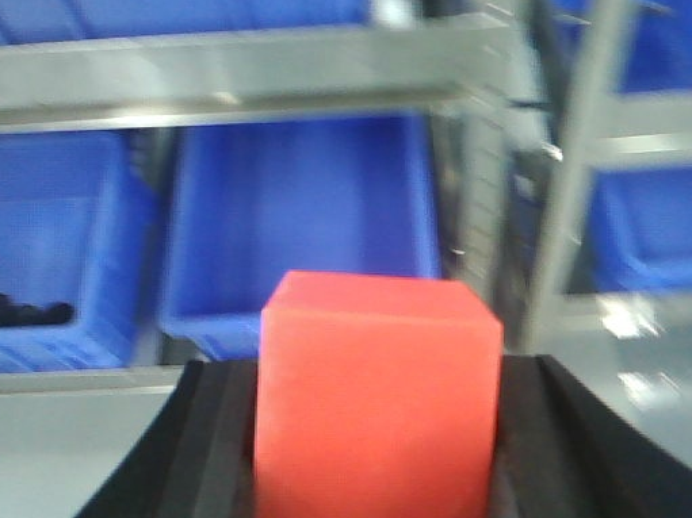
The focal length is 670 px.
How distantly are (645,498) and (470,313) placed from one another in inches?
1.26

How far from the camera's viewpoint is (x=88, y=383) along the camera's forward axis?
1.095m

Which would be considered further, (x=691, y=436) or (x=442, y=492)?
(x=691, y=436)

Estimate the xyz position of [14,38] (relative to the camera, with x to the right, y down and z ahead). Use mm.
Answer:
(-289, -194, 592)

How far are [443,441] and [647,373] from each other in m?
1.365

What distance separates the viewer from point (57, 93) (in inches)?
25.31

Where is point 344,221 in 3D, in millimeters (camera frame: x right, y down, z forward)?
(-2, -58, 1025)

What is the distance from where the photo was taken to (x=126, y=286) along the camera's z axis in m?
1.041

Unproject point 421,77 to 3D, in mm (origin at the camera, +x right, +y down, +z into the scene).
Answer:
(70, -167, 608)

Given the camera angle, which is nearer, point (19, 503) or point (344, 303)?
point (344, 303)

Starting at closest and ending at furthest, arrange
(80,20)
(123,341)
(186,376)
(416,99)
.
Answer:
(186,376) < (80,20) < (416,99) < (123,341)

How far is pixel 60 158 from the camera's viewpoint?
3.476 feet

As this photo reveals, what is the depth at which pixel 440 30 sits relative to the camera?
0.566m

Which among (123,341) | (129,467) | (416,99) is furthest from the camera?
(123,341)

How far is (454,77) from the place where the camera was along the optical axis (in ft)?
1.991

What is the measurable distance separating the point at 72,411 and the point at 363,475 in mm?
1377

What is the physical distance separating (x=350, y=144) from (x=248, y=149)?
6.64 inches

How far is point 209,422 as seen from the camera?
3.84 inches

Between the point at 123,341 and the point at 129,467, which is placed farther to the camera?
the point at 123,341

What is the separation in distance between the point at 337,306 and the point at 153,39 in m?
0.560

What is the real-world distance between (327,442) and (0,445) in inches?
49.81

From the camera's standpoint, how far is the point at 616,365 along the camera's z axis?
1329 millimetres

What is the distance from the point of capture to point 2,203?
1.156 metres
